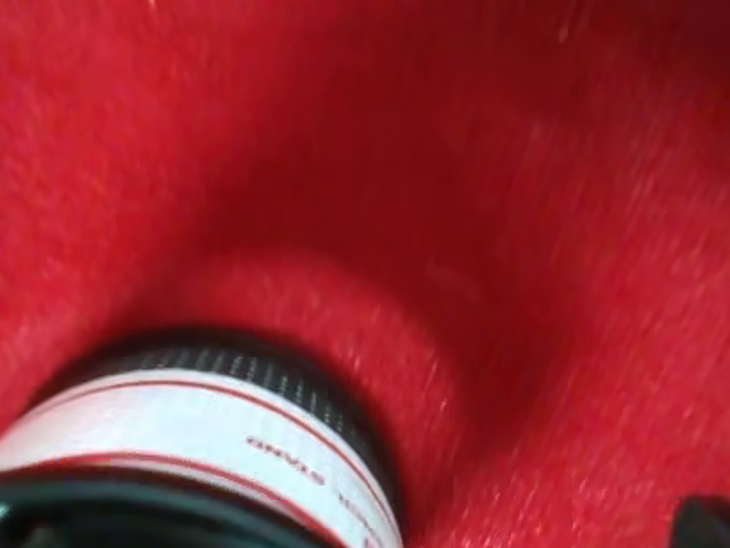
Find out if the surface at (652, 320) is farther than 300 mm from the camera
1: Yes
2: No
Answer: 2
Find out if the surface at (470, 307) is farther than 100 mm from the camera
1: Yes
2: No
Answer: 1
Find out if the surface at (140, 182) is farther than 100 mm from the camera
1: Yes
2: No
Answer: 1
Find out if the surface at (459, 440) is farther than 340 mm from the camera
1: Yes
2: No
Answer: 2
Find out if the surface at (516, 199) is farther than 100 mm from the camera
1: No
2: Yes
Answer: 2
Find out if the surface at (384, 45) is farther than 400 mm from the camera
1: No
2: Yes
Answer: 1
Camera-to-surface at (38, 88) range?
1: 1852 mm
2: 413 mm
3: 875 mm
4: 195 mm
Answer: 4
